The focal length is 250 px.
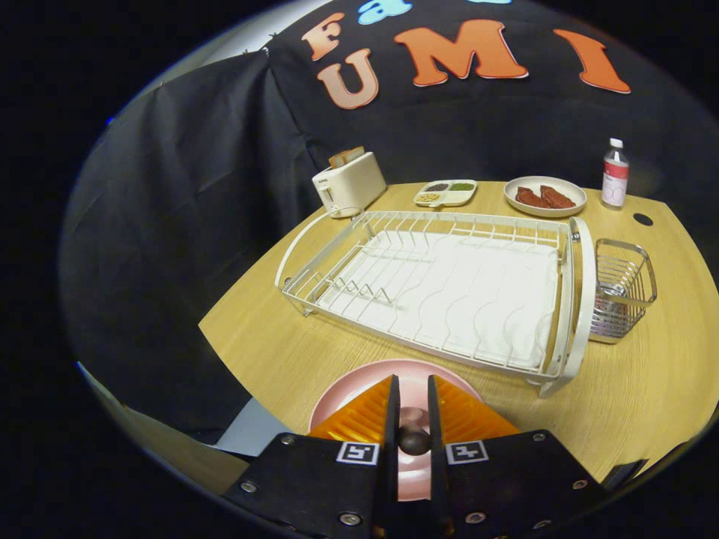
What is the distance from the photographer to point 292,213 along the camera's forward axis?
110.5cm

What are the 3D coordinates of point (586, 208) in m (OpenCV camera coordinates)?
(0.455, -0.158, 0.328)

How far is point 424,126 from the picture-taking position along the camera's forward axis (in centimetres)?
63.4

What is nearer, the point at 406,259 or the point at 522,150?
the point at 406,259

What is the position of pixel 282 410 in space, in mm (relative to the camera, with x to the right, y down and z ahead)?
(-115, 210, 266)

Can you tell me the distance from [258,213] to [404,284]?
0.888 meters

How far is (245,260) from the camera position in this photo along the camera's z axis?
103.2cm

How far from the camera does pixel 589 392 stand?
0.122m

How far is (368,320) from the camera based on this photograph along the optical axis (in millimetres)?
337

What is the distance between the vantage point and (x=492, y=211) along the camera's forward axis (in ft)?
1.458

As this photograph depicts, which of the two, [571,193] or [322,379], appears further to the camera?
[571,193]

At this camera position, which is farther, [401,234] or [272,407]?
[401,234]

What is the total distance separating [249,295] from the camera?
56.5cm

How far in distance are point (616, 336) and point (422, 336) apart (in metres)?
0.232

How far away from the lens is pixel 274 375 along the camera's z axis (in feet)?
1.068

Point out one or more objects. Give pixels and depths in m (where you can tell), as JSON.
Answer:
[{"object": "bottle", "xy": [616, 173]}, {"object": "wire basket", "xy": [622, 287]}, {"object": "cream toaster", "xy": [348, 183], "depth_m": 0.599}, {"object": "white dish rack", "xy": [584, 291], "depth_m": 0.104}, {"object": "pink plate", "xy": [344, 397]}]

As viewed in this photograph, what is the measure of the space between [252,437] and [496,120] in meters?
1.968

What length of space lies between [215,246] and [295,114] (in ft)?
2.457
